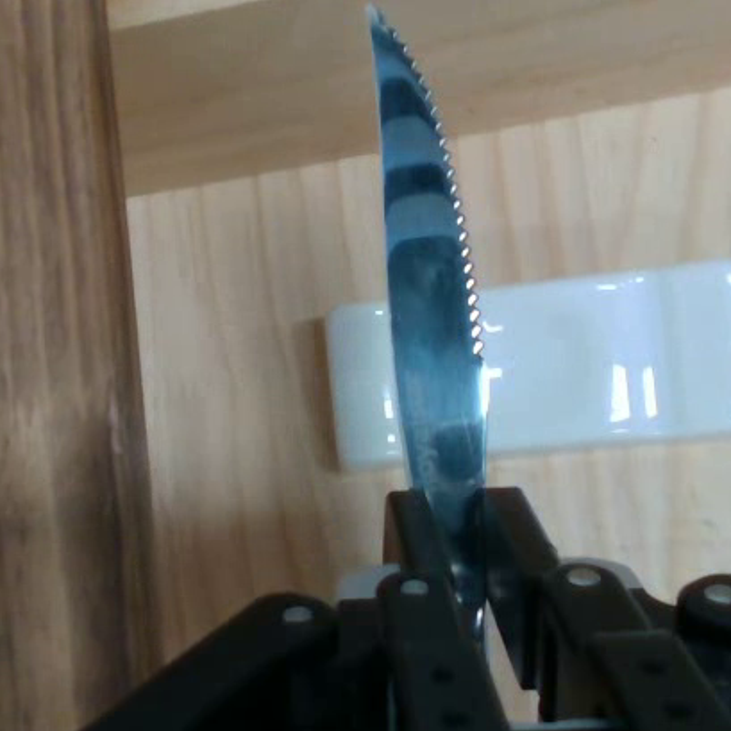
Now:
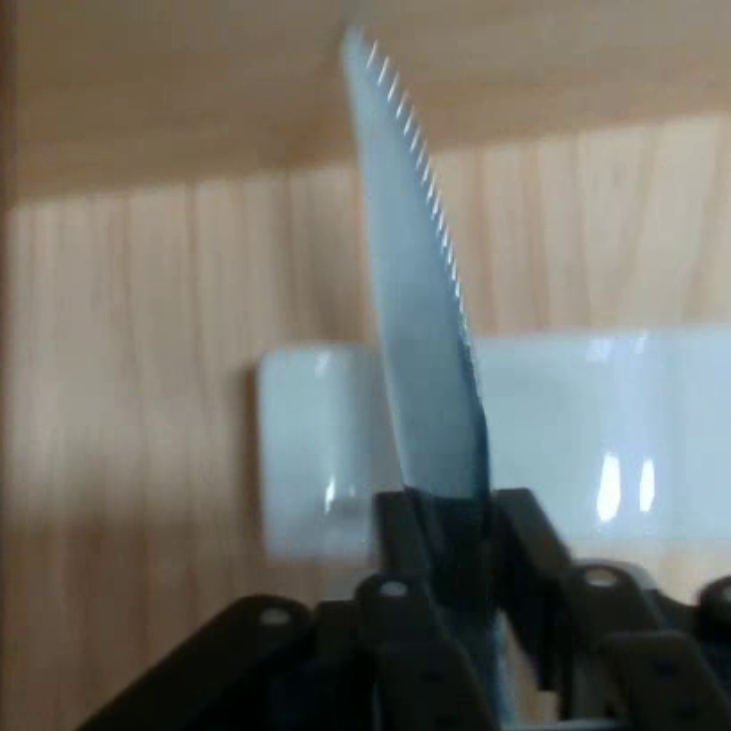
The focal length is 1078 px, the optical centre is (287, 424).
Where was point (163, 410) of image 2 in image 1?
[245, 365]
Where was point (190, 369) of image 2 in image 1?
[265, 330]
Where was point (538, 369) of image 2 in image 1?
[556, 308]
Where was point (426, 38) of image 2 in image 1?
[448, 45]
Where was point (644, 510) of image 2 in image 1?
[649, 416]
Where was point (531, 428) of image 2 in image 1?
[553, 357]
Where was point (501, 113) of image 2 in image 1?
[513, 99]
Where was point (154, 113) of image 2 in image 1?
[228, 120]
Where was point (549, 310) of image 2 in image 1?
[563, 260]
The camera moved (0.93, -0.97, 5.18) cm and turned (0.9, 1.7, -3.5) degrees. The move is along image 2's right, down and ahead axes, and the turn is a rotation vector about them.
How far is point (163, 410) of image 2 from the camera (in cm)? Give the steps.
Match in image 1: (245, 365)
Lens distortion: small
With the camera's turn undone = (245, 365) rotated by (-0.9, -1.7, 3.5) degrees = (216, 378)
Disparity in x = 216 - 163 = 53 px
Pixels from centre = 216 - 287 = -71 px
Depth = (focal length * move right - pixels from centre * move ahead) / disparity = (1078 * 0.93 - (-71) * 5.18) / 53 = (1002.54 - (-367.78)) / 53 = 1370.32 / 53 = 25.9 cm
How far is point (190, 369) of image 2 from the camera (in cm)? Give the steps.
Match in image 1: (265, 330)
Lens distortion: small
With the camera's turn undone = (265, 330) rotated by (-0.9, -1.7, 3.5) degrees = (238, 345)
Disparity in x = 238 - 190 = 48 px
Pixels from centre = 238 - 287 = -49 px
Depth = (focal length * move right - pixels from centre * move ahead) / disparity = (1078 * 0.93 - (-49) * 5.18) / 48 = (1002.54 - (-253.82)) / 48 = 1256.36 / 48 = 26.2 cm
